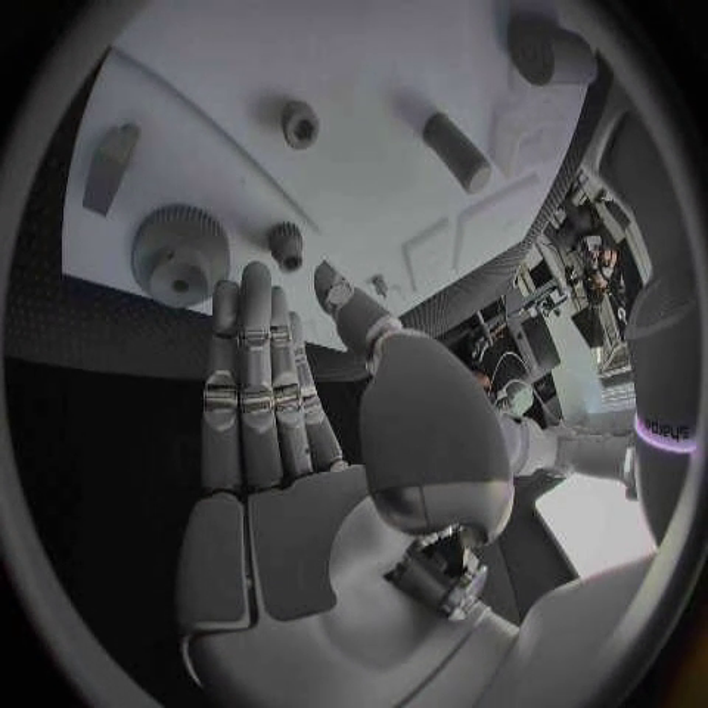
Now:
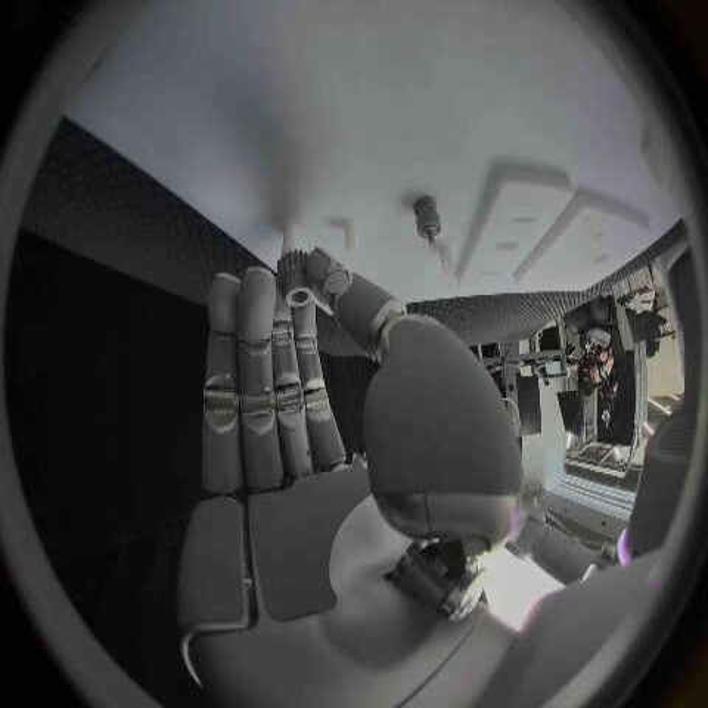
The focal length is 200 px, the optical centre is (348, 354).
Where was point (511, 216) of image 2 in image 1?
[425, 255]
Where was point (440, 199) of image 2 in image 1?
[384, 271]
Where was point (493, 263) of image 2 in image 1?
[433, 275]
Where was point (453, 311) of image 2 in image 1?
[430, 308]
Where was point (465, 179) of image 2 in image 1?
[391, 258]
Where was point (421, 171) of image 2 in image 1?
[369, 268]
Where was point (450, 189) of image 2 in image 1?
[386, 265]
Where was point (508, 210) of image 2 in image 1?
[421, 255]
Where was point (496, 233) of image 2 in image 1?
[422, 266]
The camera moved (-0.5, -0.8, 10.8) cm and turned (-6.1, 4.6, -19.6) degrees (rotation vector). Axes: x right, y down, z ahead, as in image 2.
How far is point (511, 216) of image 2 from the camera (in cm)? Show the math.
In image 1: (425, 255)
Lens distortion: too large to triangulate
Depth ~ 8.7 cm
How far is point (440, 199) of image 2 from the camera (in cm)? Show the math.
In image 1: (384, 271)
Lens distortion: too large to triangulate
Depth ~ 9.5 cm
